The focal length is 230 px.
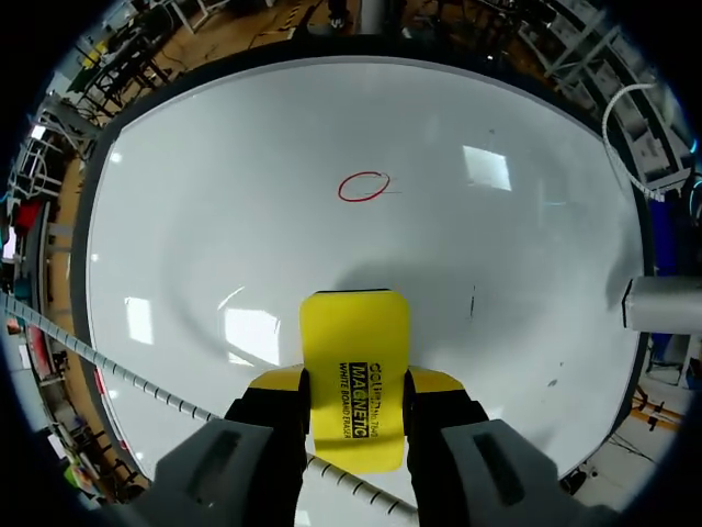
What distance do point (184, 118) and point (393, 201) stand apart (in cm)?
24.1

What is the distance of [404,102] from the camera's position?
157 millimetres

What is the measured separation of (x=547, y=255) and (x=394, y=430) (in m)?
0.19

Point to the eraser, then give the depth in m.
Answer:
[355,373], 0.090 m

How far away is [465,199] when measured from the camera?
153 mm

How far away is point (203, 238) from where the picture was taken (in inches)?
5.92

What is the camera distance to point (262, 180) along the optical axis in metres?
0.15

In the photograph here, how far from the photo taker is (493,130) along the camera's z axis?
0.514ft

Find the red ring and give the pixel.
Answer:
[364, 186]

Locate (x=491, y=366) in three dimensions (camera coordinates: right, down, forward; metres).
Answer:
(0.106, 0.076, 0.147)

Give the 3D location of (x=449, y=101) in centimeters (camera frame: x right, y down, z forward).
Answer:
(8.4, -15.2, 15.8)

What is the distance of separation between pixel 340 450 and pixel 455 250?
142 millimetres

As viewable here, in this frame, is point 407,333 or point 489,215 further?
point 489,215

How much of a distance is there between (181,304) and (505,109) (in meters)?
0.35

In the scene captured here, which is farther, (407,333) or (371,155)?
(371,155)

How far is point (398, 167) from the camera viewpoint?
0.15 m

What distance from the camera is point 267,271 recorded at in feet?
0.49

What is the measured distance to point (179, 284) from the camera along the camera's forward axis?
0.15m
